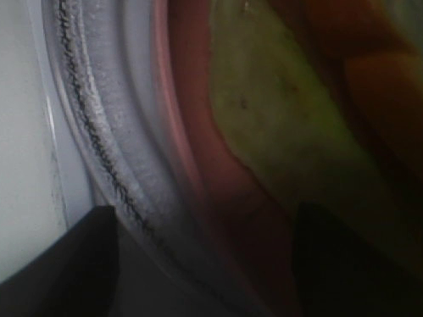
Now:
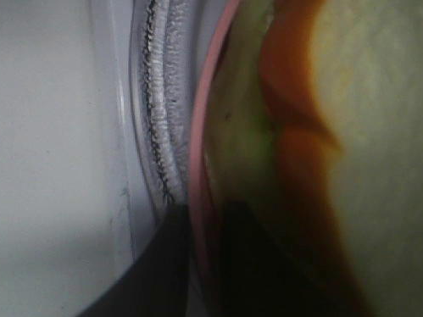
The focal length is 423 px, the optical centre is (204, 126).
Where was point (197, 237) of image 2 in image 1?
moved
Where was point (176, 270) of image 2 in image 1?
on the gripper
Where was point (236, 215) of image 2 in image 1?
on the gripper
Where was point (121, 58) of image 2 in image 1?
[38, 49]
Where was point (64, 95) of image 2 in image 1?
out of view
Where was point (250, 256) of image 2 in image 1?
on the gripper
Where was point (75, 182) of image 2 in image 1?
[16, 183]
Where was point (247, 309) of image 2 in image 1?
on the gripper
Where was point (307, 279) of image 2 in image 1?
on the gripper
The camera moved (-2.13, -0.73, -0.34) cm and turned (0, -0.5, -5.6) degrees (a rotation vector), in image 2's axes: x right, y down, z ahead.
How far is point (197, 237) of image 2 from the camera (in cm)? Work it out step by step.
Same point in image 1: it moved, so can't triangulate
Estimated depth ≈ 11.3 cm
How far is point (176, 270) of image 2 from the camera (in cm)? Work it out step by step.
Same point in image 1: it moves with the camera, so can't triangulate
Estimated depth ≈ 8.4 cm
